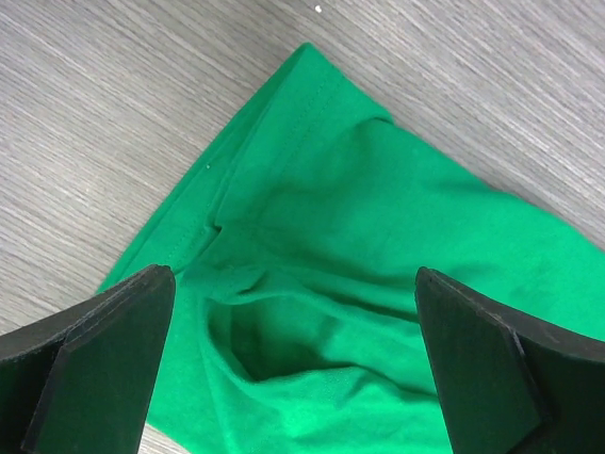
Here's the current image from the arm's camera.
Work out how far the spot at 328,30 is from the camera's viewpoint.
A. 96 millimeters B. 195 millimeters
B

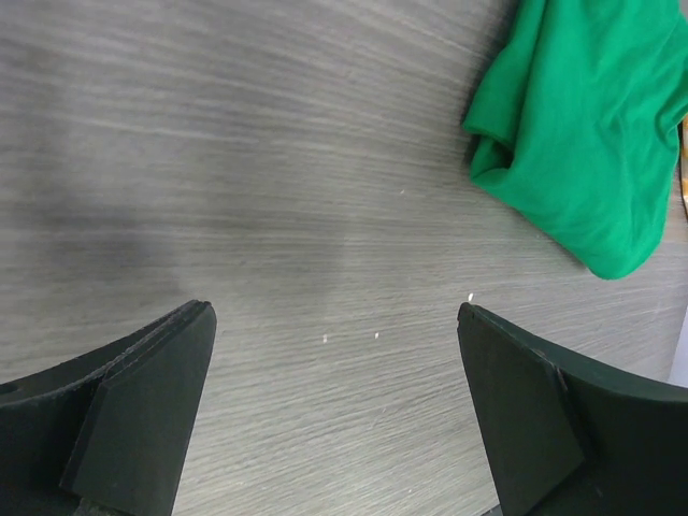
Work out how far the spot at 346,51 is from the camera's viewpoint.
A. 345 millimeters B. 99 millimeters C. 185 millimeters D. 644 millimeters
C

